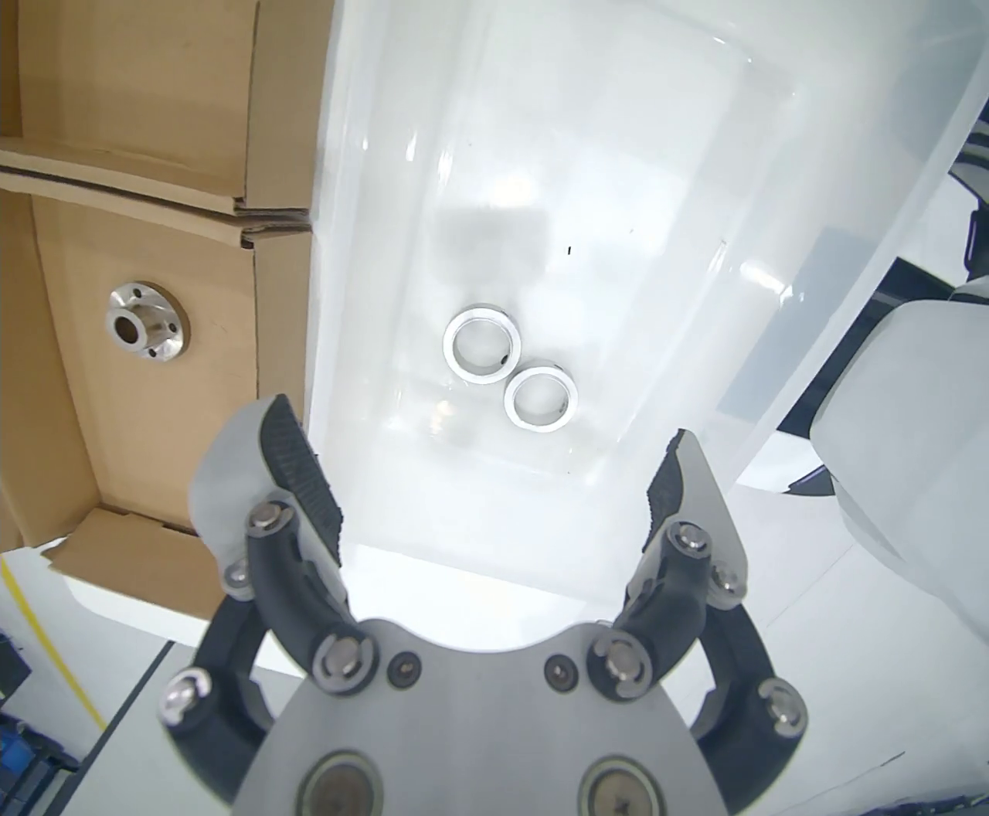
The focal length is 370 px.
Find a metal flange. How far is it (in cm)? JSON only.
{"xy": [147, 322], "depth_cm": 23.0}
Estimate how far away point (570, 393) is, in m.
0.24
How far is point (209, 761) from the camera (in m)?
0.05
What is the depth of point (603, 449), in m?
0.28
